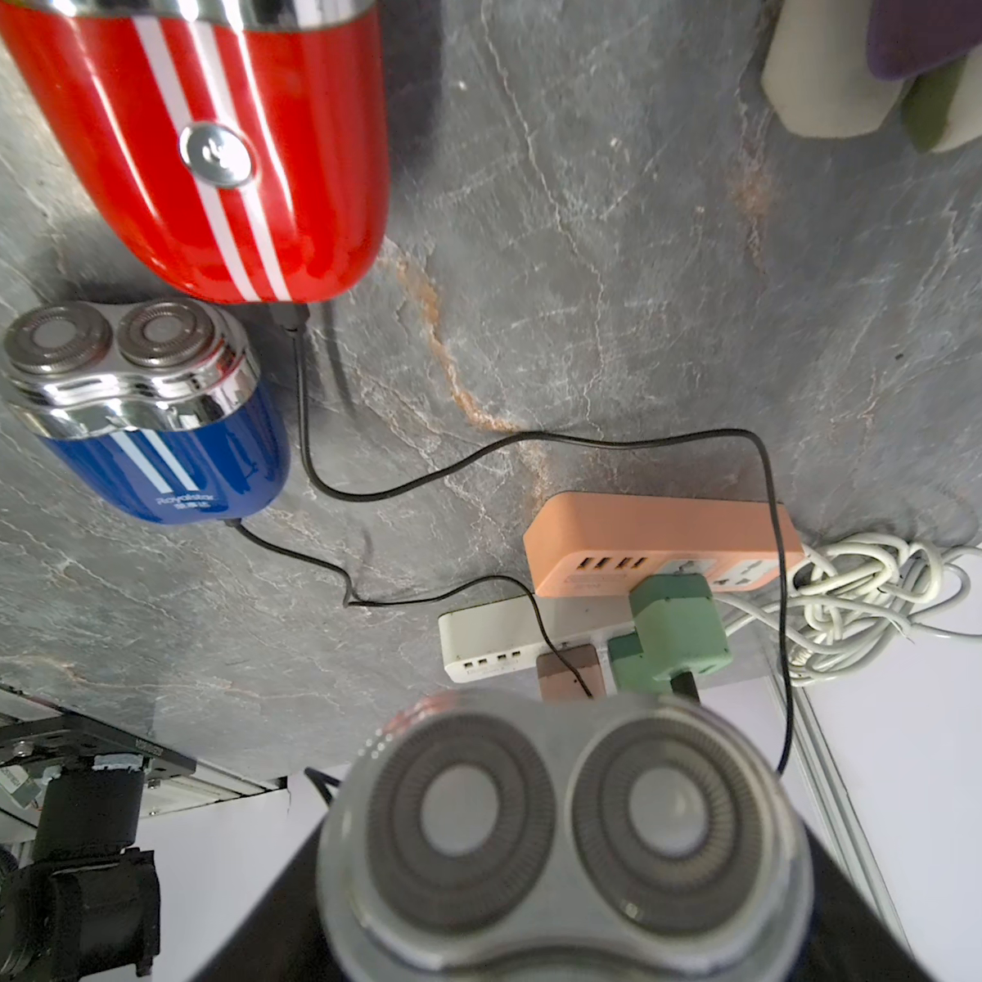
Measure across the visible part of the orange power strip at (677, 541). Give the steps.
Real size: about 14.0 cm
Edge pixels: (525, 545), (772, 540)
Size in the image = sqrt((772 - 525)^2 + (545 - 540)^2) = 247 px
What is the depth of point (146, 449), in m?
0.145
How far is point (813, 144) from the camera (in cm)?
15.2
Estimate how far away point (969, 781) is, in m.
0.581
